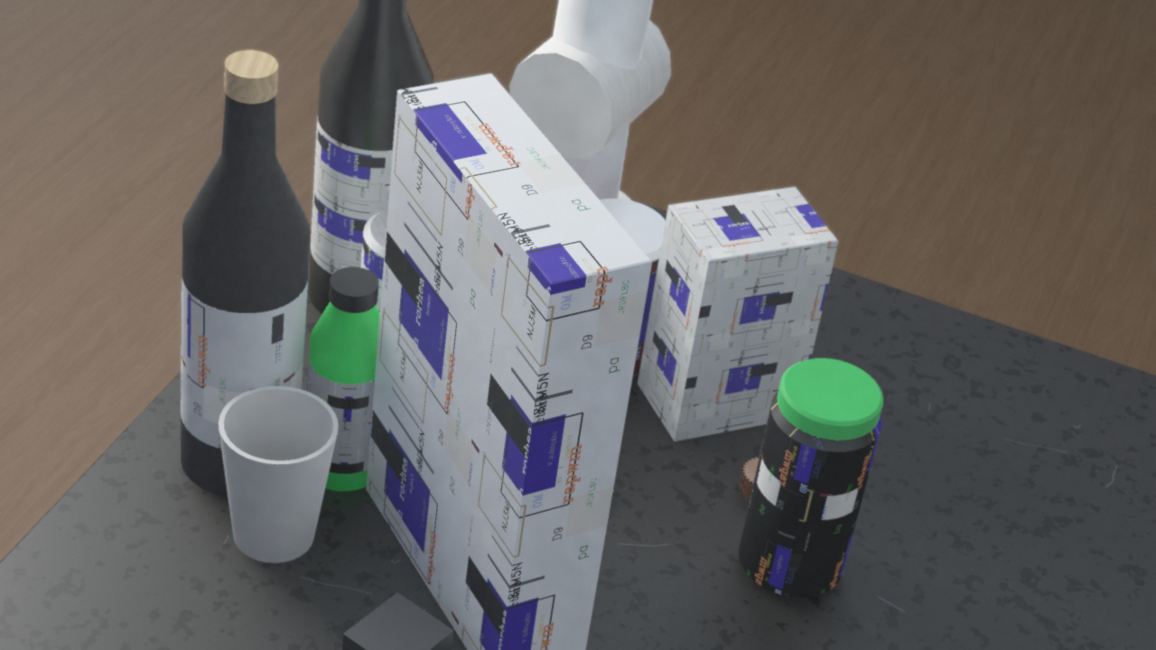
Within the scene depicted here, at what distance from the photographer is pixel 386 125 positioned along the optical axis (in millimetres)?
1464

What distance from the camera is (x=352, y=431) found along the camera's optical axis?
1.401 metres

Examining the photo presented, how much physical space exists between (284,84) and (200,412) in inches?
64.01

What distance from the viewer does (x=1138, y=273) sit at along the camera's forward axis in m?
2.840

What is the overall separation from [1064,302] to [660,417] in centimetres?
136.7

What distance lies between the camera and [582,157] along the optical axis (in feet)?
5.105

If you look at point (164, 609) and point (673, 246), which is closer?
point (164, 609)

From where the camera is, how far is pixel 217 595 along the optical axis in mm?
1347

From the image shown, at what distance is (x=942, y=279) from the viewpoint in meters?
2.780

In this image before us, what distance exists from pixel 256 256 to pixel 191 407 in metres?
0.134

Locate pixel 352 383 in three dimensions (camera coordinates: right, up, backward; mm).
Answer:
(-140, -36, -1377)

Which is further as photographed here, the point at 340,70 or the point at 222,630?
the point at 340,70

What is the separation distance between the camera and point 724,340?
1.466 metres

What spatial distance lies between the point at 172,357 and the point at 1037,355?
116.6 cm

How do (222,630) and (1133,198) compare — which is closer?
(222,630)

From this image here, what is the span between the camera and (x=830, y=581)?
55.09 inches

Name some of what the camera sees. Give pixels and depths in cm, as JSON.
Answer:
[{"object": "box", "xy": [500, 367], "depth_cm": 120.1}, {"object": "jar", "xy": [811, 477], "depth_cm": 133.5}]

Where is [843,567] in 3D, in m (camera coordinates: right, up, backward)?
(0.168, -0.154, -1.406)
